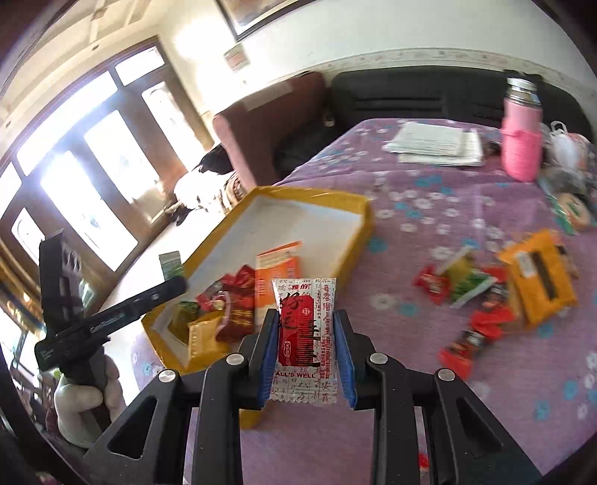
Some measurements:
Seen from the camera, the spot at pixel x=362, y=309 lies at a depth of 0.244 metres.
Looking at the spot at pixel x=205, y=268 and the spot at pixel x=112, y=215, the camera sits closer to the spot at pixel x=205, y=268.
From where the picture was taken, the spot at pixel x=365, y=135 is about 0.539 metres away.
